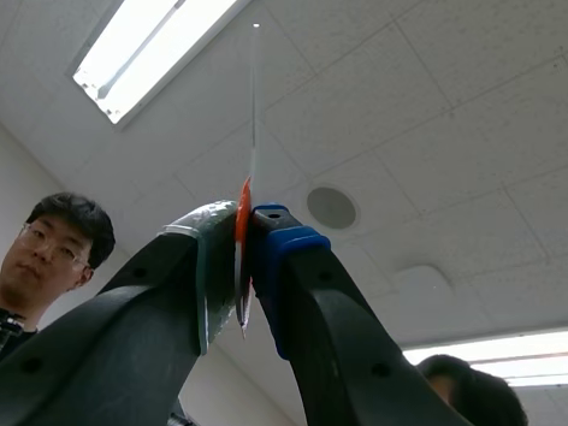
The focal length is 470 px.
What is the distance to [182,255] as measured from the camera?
0.307 feet

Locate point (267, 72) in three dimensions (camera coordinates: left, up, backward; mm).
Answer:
(48, 415, -1390)

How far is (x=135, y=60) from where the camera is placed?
159.7cm

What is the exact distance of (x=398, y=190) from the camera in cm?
145.5

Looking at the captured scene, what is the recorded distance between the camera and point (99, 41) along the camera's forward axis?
1624 millimetres

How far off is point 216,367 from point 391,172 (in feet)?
5.642

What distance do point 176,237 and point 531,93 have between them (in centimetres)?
120.4

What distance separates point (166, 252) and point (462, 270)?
1.586m

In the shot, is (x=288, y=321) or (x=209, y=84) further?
(x=209, y=84)

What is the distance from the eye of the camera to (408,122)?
1291mm

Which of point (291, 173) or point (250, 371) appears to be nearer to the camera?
point (291, 173)

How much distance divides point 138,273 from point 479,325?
179.8 cm

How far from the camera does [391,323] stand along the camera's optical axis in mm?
1891

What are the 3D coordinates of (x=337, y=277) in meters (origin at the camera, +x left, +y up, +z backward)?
(-0.010, -0.012, -0.091)

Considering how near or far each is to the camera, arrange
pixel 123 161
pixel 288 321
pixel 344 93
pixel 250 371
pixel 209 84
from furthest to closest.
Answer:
pixel 250 371
pixel 123 161
pixel 209 84
pixel 344 93
pixel 288 321

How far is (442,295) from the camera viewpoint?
166.2 cm

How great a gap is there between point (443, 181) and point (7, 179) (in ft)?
6.636

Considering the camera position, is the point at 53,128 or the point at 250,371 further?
the point at 250,371

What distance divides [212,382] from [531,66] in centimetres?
222.7

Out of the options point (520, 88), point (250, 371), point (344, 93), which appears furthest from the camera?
point (250, 371)

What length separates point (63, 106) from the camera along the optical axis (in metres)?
1.961

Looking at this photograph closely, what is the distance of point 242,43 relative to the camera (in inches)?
53.83

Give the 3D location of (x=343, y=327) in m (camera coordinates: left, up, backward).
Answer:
(-0.009, -0.018, -0.074)
